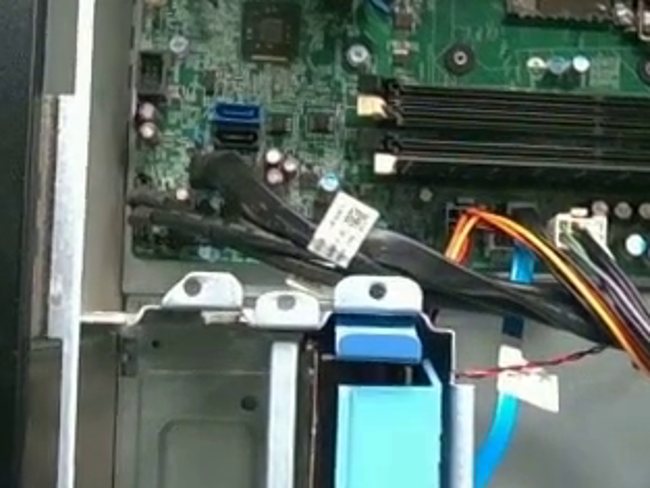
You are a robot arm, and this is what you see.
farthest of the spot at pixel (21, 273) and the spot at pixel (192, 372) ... spot at pixel (192, 372)
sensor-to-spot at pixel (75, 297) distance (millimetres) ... 154
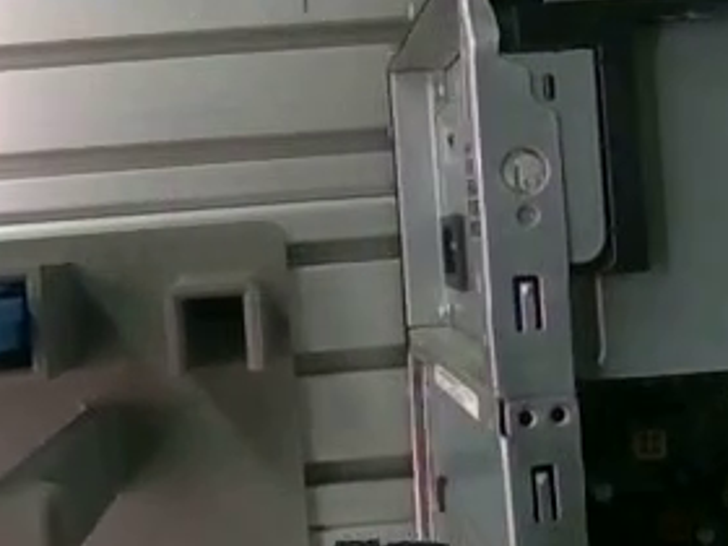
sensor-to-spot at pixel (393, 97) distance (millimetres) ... 370
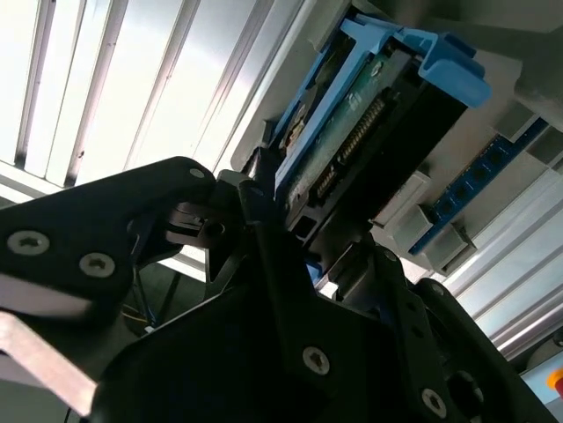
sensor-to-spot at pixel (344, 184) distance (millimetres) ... 104
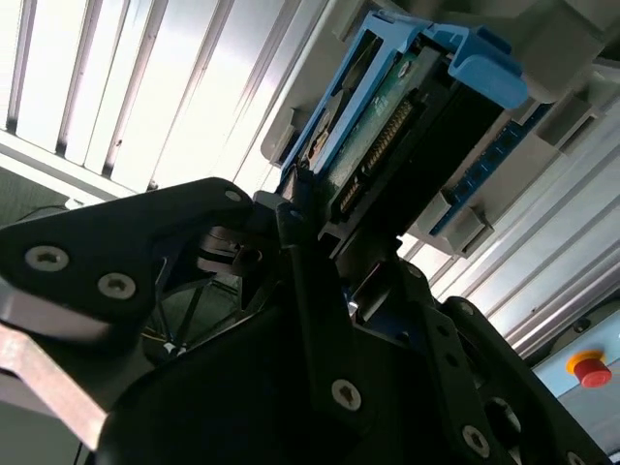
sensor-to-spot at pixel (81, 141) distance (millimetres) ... 322
